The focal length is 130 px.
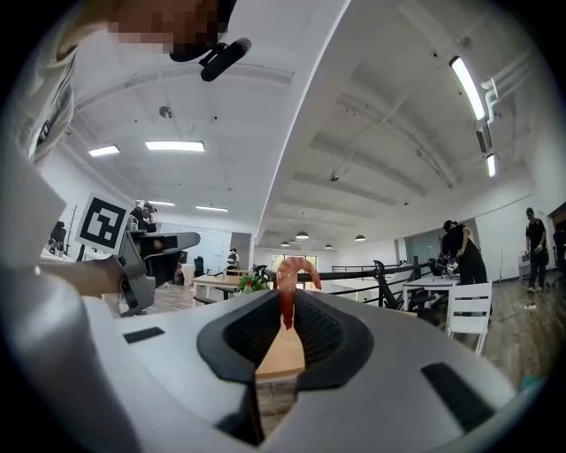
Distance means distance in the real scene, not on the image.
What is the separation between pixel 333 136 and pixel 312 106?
2169 mm

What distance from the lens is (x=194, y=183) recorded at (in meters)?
4.29

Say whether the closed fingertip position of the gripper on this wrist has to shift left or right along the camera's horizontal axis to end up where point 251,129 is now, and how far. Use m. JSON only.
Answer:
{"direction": "left", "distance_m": 0.715}

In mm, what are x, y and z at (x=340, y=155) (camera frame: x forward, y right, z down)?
(2790, 1289, -1642)

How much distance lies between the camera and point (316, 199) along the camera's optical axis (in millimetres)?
5237

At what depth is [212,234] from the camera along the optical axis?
17.897 feet

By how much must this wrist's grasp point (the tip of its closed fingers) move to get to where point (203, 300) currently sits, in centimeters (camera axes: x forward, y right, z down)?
(84.2, -68.8, 58.3)

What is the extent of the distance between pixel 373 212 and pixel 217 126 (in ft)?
23.11

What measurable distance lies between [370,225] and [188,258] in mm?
8682

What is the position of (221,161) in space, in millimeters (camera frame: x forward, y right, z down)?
(3337, -1796, -1798)

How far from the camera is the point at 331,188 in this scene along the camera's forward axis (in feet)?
13.76

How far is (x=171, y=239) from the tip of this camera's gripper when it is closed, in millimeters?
194

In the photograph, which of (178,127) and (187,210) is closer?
(178,127)

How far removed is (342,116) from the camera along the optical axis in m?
1.97

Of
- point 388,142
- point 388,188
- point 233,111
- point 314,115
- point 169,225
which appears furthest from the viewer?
point 169,225

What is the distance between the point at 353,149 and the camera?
2700 mm

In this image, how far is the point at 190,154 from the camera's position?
2.96m

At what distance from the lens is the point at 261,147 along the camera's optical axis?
291.5 centimetres

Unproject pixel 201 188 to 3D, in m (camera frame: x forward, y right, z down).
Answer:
(4.662, -3.318, -1.443)

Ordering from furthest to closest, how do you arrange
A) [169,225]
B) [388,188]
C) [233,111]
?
[169,225]
[388,188]
[233,111]

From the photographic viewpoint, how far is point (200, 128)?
226.5cm

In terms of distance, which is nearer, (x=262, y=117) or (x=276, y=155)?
(x=262, y=117)

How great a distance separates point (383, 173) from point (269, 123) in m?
3.23

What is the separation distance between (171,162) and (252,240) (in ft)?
14.13

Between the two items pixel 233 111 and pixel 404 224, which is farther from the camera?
pixel 404 224

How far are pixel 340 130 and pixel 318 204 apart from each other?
3.36m

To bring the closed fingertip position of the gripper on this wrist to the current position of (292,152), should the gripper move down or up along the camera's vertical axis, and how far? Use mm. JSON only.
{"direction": "up", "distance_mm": 773}
